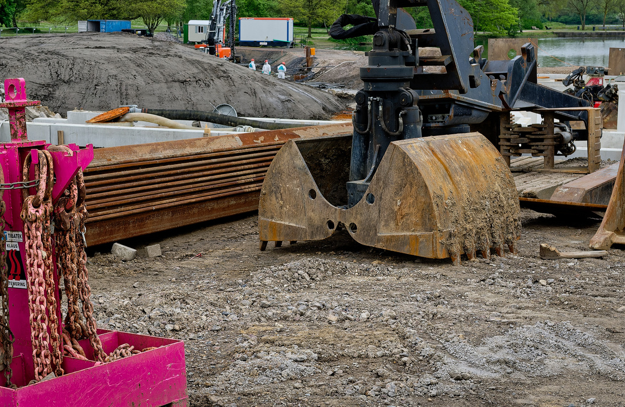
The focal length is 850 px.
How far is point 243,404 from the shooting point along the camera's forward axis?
4.87 metres

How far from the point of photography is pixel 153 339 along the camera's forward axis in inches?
192

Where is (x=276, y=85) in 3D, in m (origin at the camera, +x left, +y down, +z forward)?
(1.46, -4.79, 34.50)

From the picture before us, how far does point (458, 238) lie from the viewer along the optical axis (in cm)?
781

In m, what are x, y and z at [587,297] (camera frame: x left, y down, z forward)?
(-2.21, 0.75, 6.97)

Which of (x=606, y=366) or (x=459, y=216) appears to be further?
(x=459, y=216)

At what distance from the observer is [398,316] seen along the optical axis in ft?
20.6

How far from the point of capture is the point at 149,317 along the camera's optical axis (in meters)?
6.48

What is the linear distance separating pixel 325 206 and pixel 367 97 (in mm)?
1260

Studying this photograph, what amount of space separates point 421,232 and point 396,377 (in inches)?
102

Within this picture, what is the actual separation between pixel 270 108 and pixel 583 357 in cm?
2746

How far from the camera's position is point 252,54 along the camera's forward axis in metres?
63.8

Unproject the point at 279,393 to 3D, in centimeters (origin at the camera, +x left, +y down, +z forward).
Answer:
(19, 110, 502)

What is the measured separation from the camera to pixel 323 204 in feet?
26.9

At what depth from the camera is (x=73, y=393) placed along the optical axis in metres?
4.14

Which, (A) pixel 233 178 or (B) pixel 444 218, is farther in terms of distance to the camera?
(A) pixel 233 178

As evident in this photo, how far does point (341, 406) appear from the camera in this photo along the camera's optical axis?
480cm

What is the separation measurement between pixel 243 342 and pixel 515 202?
398 centimetres

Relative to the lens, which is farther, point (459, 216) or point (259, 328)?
point (459, 216)

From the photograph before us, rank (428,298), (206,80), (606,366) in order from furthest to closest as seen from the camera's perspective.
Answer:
(206,80)
(428,298)
(606,366)

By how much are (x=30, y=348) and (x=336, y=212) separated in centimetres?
410

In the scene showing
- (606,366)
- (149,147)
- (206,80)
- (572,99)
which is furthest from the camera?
(206,80)

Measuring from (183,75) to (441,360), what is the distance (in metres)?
29.2
